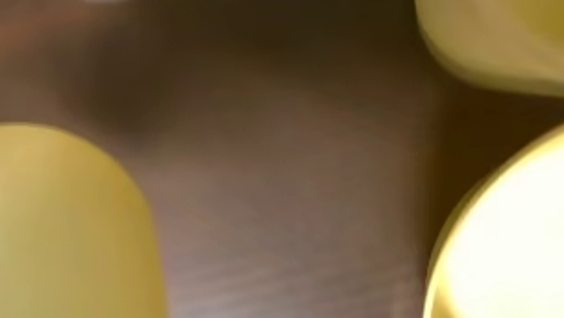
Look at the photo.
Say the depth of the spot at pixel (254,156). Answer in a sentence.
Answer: The spot at pixel (254,156) is at a depth of 0.216 m.
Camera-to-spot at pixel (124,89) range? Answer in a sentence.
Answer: The distance between the camera and the spot at pixel (124,89) comes out to 0.215 m.
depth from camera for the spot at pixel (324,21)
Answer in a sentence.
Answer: Measured from the camera, the spot at pixel (324,21) is 0.216 m away.
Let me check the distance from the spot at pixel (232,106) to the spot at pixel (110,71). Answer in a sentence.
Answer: The straight-line distance between the spot at pixel (232,106) and the spot at pixel (110,71) is 0.047 m.
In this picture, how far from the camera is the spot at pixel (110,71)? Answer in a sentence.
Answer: The range from the camera to the spot at pixel (110,71) is 0.215 m.
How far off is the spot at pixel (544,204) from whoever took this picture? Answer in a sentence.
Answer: Measured from the camera, the spot at pixel (544,204) is 0.216 m away.
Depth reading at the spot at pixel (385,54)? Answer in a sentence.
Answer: The spot at pixel (385,54) lies at roughly 0.217 m from the camera.
